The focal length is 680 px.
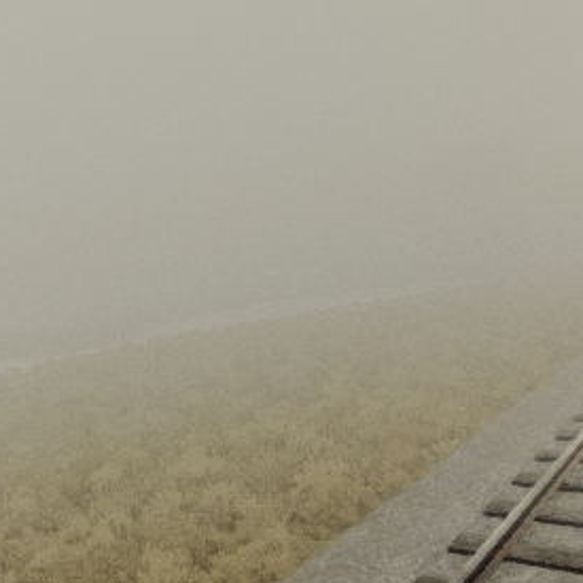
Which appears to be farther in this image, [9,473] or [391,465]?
[9,473]

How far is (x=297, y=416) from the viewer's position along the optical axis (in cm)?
1566

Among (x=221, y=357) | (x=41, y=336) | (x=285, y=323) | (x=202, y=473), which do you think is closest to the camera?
(x=202, y=473)

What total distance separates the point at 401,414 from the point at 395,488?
527 cm

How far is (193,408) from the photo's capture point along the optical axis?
1627cm

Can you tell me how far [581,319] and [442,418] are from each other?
603 inches

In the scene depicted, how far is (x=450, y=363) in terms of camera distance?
63.0ft

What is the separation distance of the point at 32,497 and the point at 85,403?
9354 mm

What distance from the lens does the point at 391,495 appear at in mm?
10069

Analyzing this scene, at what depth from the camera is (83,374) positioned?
26.3m

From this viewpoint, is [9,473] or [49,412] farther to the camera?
[49,412]

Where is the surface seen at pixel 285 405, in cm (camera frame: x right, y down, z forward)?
(-28, 291, 1689)

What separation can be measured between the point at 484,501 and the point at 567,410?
4.77 m

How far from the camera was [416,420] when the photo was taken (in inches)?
569

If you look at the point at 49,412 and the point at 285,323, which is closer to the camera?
the point at 49,412

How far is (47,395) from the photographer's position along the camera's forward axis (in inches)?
814

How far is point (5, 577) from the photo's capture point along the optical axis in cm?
798

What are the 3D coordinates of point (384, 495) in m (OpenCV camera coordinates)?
(1.23, 2.93, 9.88)

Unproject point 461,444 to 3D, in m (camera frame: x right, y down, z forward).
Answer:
(2.78, 2.68, 12.24)

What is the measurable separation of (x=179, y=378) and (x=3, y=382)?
9351mm

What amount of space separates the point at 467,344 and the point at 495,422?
10.6 metres

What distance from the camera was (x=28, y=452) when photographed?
595 inches

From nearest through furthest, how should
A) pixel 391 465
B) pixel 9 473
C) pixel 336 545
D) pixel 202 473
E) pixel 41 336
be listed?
pixel 336 545, pixel 391 465, pixel 202 473, pixel 9 473, pixel 41 336
